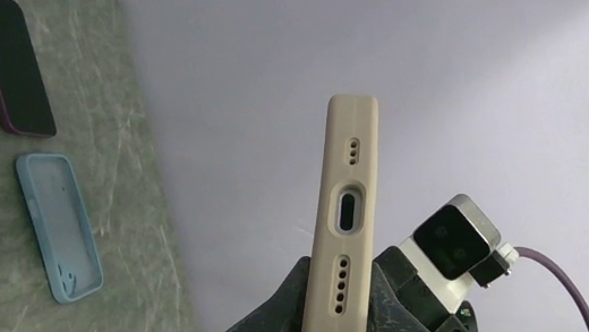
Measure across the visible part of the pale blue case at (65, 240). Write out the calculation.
True size: about 15.5 cm
Edge pixels: (40, 153), (82, 297)
Apparent size = sqrt((82 - 40)^2 + (297 - 153)^2) = 150 px
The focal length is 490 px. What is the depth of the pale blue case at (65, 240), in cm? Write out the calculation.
Depth = focal length * true size / apparent size = 490 * 15.5 / 150 = 50.6 cm
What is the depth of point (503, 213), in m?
0.840
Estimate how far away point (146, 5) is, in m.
0.817
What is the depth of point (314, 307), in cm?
9.1
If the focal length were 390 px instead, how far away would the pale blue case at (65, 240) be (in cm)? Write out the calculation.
Depth = focal length * true size / apparent size = 390 * 15.5 / 150 = 40.3 cm
